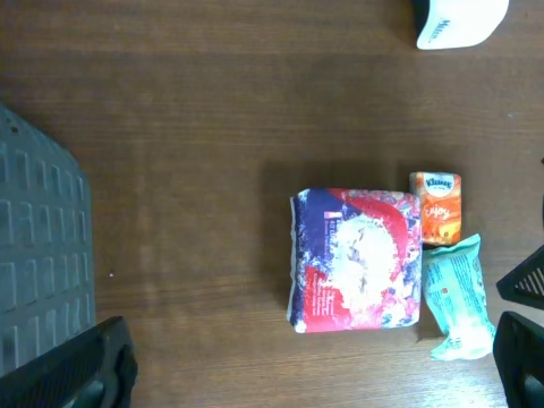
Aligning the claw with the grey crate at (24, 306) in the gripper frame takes 18.3 cm left and 8.6 cm down.
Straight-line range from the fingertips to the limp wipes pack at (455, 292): 31.6 cm.
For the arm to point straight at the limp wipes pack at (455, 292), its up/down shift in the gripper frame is 17.2 cm down.
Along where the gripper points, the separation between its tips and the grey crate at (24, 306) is 10.6 cm.
